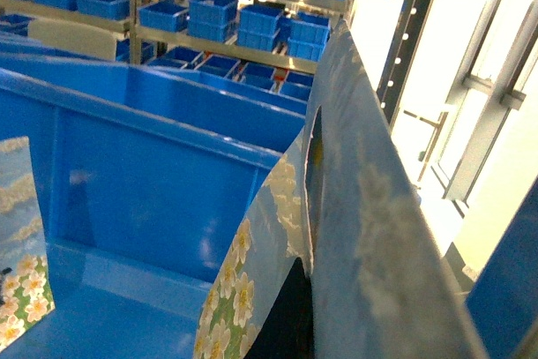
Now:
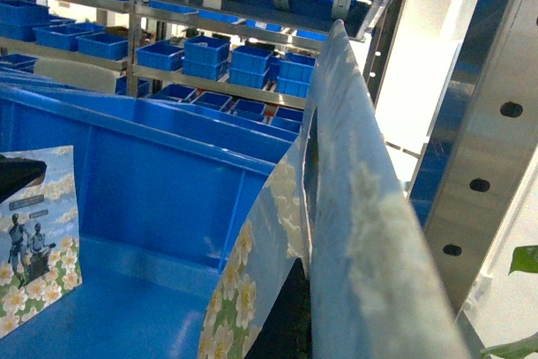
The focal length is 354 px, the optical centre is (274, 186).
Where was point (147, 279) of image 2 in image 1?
[135, 298]
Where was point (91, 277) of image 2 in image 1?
[65, 299]
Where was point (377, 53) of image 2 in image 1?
[413, 10]
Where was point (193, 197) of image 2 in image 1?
[189, 199]
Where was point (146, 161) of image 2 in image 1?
[129, 154]
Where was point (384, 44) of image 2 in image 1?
[423, 0]
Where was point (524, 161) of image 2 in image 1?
out of view
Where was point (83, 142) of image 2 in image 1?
[49, 128]
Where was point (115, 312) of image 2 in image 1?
[90, 351]
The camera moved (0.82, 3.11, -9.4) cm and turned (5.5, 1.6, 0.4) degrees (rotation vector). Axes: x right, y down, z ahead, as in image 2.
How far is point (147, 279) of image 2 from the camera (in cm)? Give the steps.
Match in image 1: (135, 298)
Lens distortion: small
Without the rotation = (135, 298) rotated by (-5.5, -1.6, -0.4) degrees = (119, 339)
Shift in y = 339 − 279 = 60 px
Pixels from centre = 339 − 186 = 153 px
Depth = (focal length × move down − pixels from centre × move ahead) ÷ shift = (354 × 3.11 − 153 × (-9.4)) ÷ 60 = (1100.94 − (-1438.2)) ÷ 60 = 2539.14 ÷ 60 = 42.3 cm
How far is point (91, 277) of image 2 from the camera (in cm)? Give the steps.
Match in image 1: (65, 299)
Lens distortion: small
Without the rotation = (65, 299) rotated by (-5.5, -1.6, -0.4) degrees = (44, 342)
Shift in y = 342 − 277 = 65 px
Pixels from centre = 342 − 186 = 156 px
Depth = (focal length × move down − pixels from centre × move ahead) ÷ shift = (354 × 3.11 − 156 × (-9.4)) ÷ 65 = (1100.94 − (-1466.4)) ÷ 65 = 2567.34 ÷ 65 = 39.5 cm
